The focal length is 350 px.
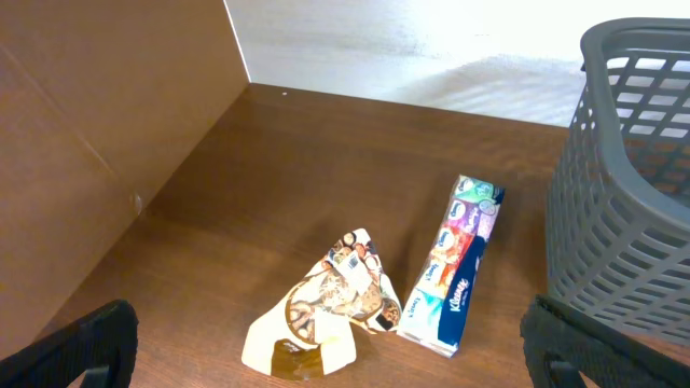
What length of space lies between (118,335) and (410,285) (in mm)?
462

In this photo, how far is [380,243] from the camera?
0.560 m

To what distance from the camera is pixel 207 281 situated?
0.545 m

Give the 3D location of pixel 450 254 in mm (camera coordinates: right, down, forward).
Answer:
(140, 81, 472)

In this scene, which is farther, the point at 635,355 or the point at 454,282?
the point at 454,282

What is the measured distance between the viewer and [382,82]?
0.749 meters

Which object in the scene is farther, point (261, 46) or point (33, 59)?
point (261, 46)

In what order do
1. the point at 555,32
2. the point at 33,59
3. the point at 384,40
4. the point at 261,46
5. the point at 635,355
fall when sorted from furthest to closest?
the point at 261,46 > the point at 384,40 > the point at 555,32 > the point at 33,59 > the point at 635,355

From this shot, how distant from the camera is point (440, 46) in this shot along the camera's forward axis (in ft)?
2.117

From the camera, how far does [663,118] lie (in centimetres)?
44.0

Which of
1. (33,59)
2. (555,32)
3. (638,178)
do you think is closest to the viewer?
(638,178)

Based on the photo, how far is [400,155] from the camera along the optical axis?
674mm

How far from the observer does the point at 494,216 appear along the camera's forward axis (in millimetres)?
506

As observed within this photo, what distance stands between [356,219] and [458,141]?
0.868ft

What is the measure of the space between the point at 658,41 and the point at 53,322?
87.3 centimetres

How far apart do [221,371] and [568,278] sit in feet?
1.482

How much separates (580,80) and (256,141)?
62.0 centimetres

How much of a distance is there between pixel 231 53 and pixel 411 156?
47.0 cm

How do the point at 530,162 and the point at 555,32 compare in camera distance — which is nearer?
the point at 555,32

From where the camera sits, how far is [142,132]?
617 millimetres

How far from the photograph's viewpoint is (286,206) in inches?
24.55

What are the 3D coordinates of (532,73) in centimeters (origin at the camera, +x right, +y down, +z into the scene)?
(33.6, -21.9, 62.8)

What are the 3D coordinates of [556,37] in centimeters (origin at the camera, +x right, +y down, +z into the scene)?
(34.5, -25.9, 56.8)
